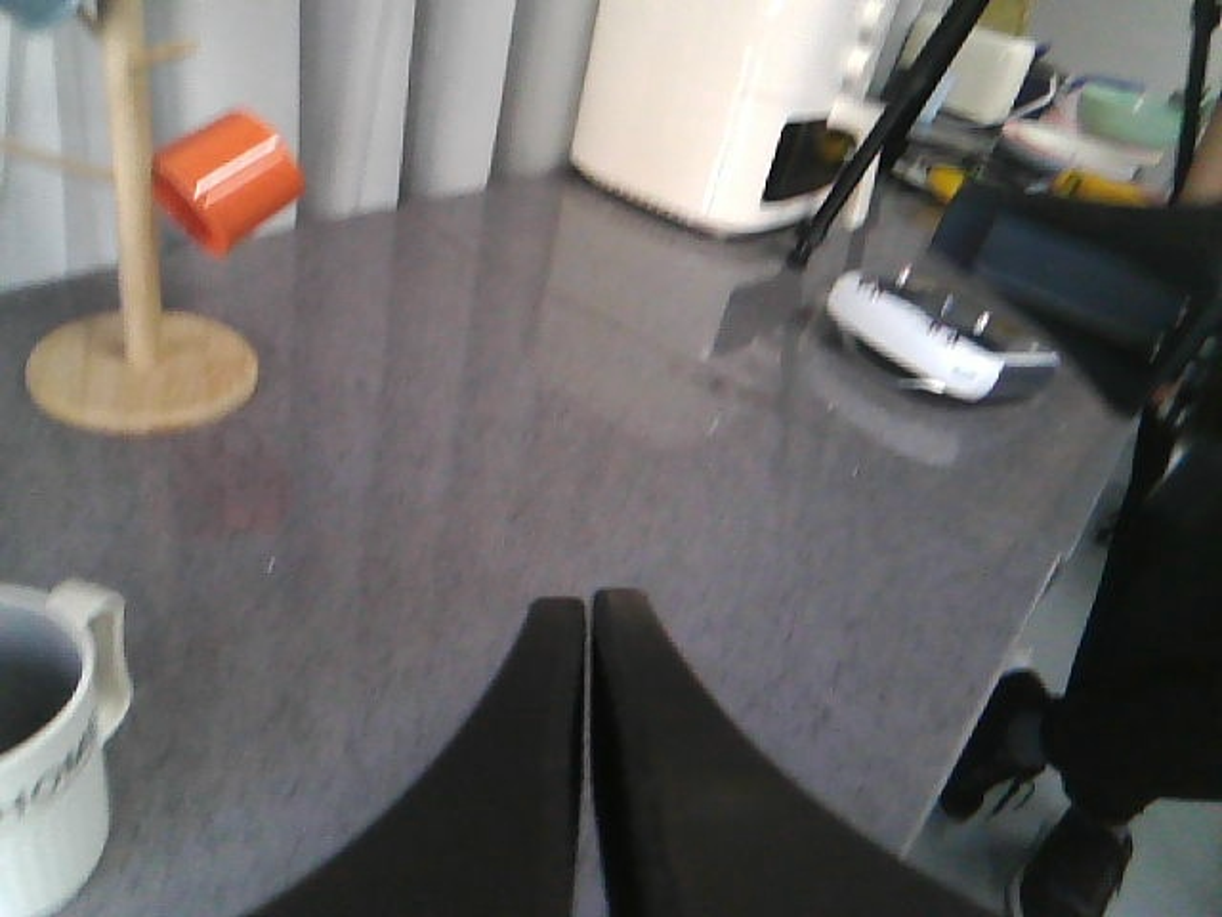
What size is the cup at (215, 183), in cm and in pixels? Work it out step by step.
Actual size ≈ 7.6 cm
Endpoints: (172, 217), (278, 135)
Apparent size = √((278 − 172)² + (217 − 135)²) = 134 px
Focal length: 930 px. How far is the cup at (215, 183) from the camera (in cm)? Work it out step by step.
Depth = focal length × actual size / apparent size = 930 × 7.6 / 134 = 52.7 cm
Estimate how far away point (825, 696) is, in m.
0.481
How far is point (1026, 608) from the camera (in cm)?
58.1
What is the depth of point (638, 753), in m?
0.077
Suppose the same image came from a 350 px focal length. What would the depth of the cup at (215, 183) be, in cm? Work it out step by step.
Depth = focal length × actual size / apparent size = 350 × 7.6 / 134 = 19.9 cm
